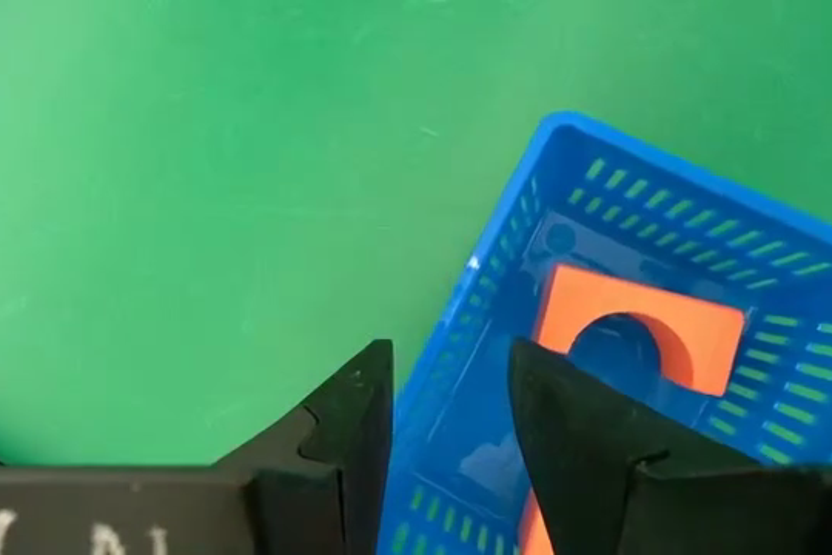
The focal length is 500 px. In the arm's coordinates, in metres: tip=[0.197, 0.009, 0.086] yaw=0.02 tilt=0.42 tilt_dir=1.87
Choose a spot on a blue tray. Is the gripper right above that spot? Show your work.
Blue tray: at (803, 278)
Where the gripper would land: (457, 352)
Error right in the picture: about 0.104 m
Error up in the picture: about 0.023 m
Picture right, in the arm's axes = (cos(yaw), sin(yaw)) = (cos(0.02), sin(0.02)) = (1.000, 0.020)
Picture up, in the arm's axes = (-sin(yaw), cos(yaw)) = (-0.020, 1.000)
Move = error right * picture right + error up * picture up = 0.104 * (1.000, 0.020) + 0.023 * (-0.020, 1.000) = (0.104, 0.025) m
New position = tip + move = (0.197, 0.009) + (0.104, 0.025) = (0.301, 0.034) m
Distance to move = sqrt(0.104^2 + 0.025^2) = 0.107 m
Lined up (within 0.02 m)? 0.107 >= 0.02, so no
